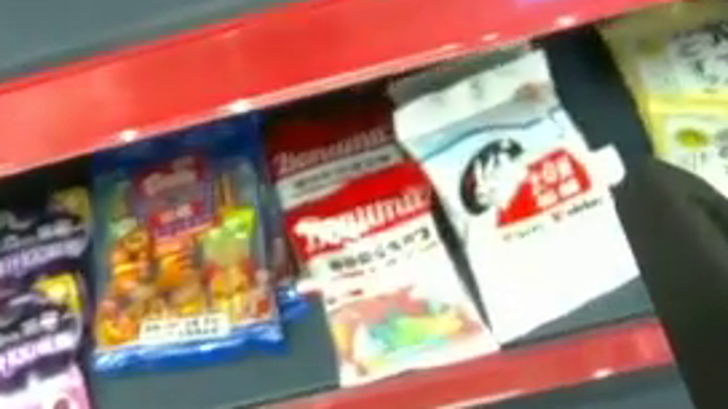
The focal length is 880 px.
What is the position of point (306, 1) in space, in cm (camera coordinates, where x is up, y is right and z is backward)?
(8.2, -2.5, -36.4)

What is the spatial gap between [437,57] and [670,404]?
2.724ft

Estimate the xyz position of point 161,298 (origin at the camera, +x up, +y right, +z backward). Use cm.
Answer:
(-8.0, -17.2, -73.1)

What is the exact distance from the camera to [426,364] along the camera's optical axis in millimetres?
710

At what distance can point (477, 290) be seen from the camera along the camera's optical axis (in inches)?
28.79

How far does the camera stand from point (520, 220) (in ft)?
2.417

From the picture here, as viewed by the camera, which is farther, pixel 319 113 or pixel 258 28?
pixel 319 113

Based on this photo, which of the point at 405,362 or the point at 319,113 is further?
the point at 319,113

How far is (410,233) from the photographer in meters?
0.729

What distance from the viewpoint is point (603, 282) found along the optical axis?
728 millimetres

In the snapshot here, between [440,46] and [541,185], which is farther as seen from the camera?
[541,185]

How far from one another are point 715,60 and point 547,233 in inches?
9.17

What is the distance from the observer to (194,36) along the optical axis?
362mm

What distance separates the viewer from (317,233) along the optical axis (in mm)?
742

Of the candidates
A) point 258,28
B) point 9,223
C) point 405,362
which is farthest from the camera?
point 9,223

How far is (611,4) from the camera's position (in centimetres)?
38.5

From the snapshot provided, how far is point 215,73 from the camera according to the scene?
1.216 feet

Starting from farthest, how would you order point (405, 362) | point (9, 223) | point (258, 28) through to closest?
point (9, 223) → point (405, 362) → point (258, 28)

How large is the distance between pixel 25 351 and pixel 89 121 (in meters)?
0.436

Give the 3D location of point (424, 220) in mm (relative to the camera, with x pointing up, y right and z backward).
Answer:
(-14, 45, -728)

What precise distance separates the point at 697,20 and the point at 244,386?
518 millimetres

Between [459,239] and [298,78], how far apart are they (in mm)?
395

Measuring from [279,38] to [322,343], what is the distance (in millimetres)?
405
